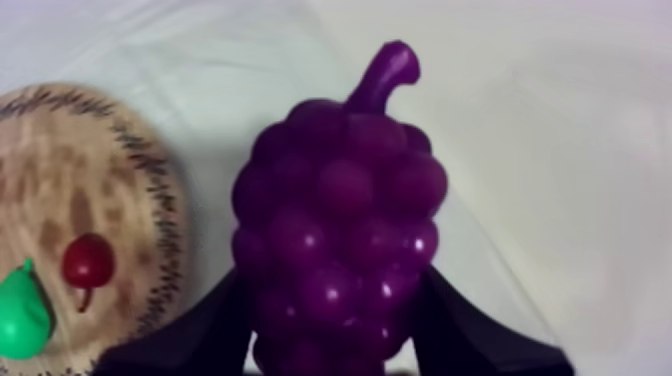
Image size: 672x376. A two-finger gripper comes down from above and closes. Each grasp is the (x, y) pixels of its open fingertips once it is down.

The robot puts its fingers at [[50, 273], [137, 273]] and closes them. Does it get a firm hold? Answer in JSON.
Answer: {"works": true}

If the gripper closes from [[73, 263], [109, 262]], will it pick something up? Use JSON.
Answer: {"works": false, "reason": "too_narrow"}

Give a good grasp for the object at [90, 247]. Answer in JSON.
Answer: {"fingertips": [[90, 227], [95, 299]]}

